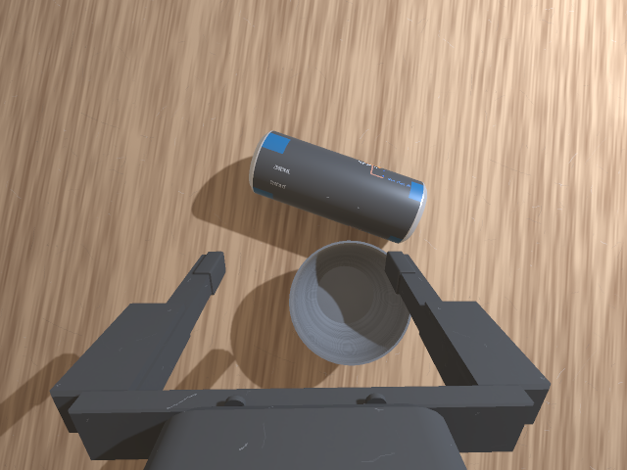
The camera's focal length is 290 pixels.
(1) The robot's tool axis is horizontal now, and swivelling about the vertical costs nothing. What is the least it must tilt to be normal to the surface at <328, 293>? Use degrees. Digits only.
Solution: 90
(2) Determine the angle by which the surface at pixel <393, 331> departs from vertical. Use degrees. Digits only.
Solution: 14
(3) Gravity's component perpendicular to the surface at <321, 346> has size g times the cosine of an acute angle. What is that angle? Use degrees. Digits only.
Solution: 75
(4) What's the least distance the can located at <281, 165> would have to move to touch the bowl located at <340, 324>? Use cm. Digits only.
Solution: 1.2
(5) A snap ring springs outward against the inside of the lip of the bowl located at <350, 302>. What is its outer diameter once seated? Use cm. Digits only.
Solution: 8.8
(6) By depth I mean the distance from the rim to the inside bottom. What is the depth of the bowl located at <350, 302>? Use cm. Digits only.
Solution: 4.3
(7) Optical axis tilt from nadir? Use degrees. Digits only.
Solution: 4
